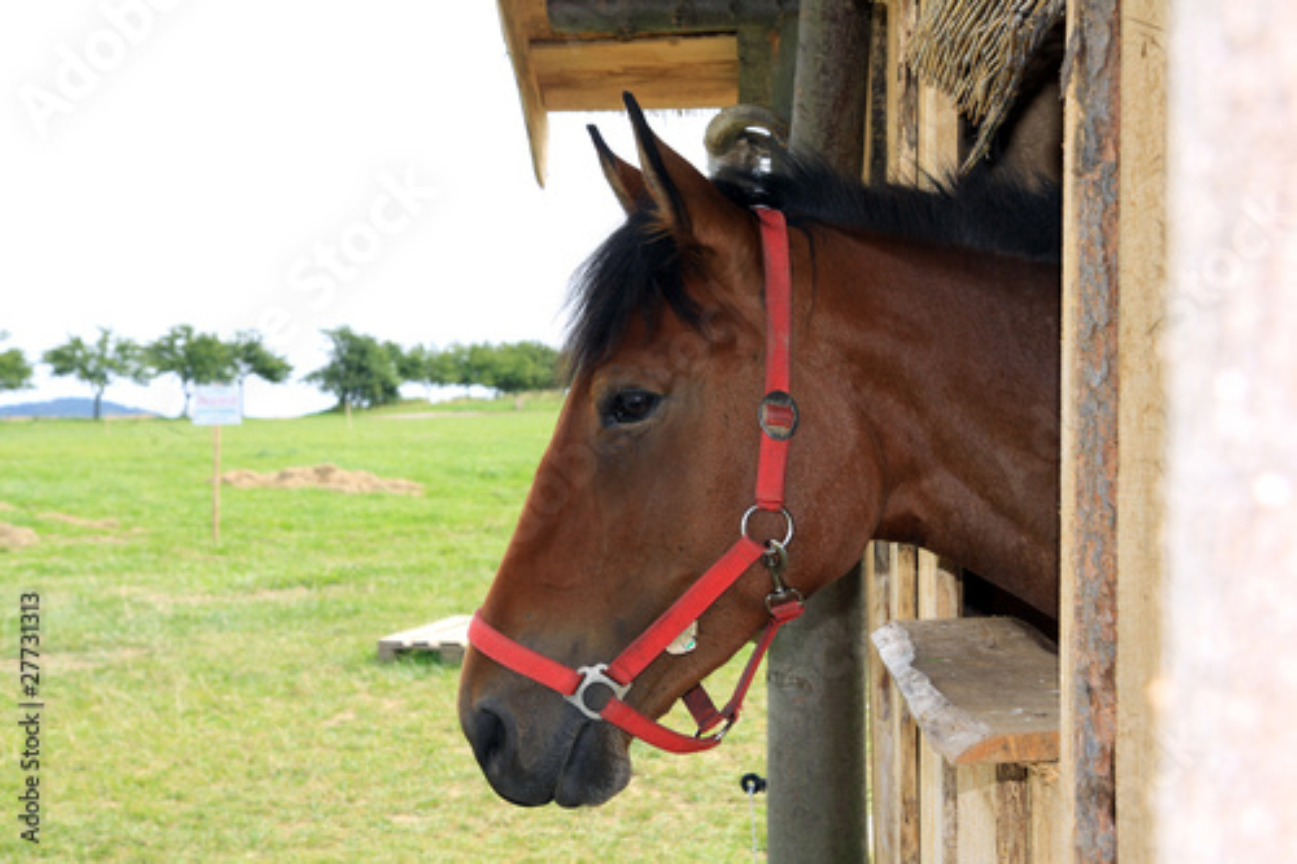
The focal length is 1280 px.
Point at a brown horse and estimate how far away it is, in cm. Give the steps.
Location: (693, 437)
Edge pixels: (465, 722), (1051, 193)
Size in pixels = √((1051 - 465)² + (722 - 193)²) = 789 px
True size ≈ 75.0 cm
Depth = focal length × true size / size in pixels = 1280 × 75.0 / 789 = 121.7 cm
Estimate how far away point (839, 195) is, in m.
1.305
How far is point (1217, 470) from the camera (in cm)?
71.5
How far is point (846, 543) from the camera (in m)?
1.210
